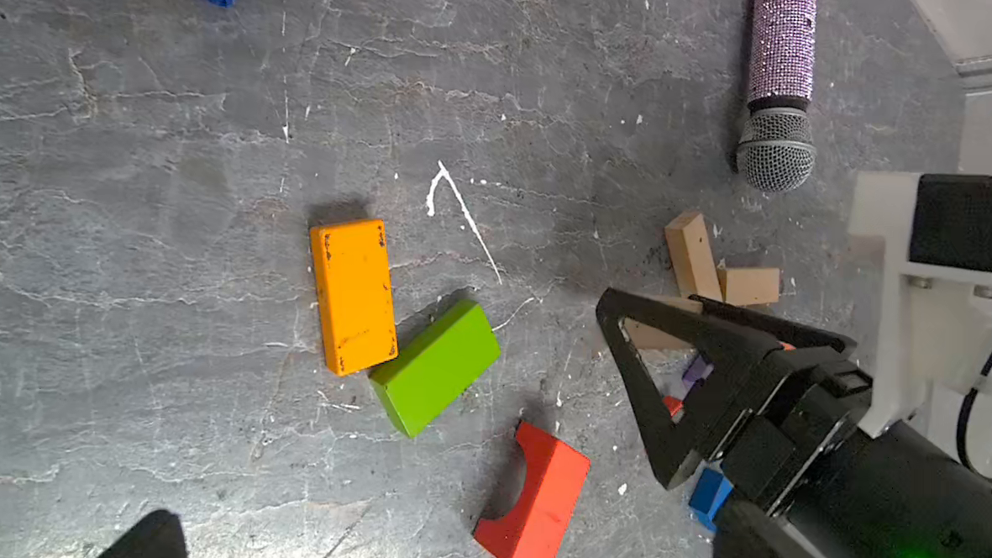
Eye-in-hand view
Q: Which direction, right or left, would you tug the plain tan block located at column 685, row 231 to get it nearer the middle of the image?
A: left
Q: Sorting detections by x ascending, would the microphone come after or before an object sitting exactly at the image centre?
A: after
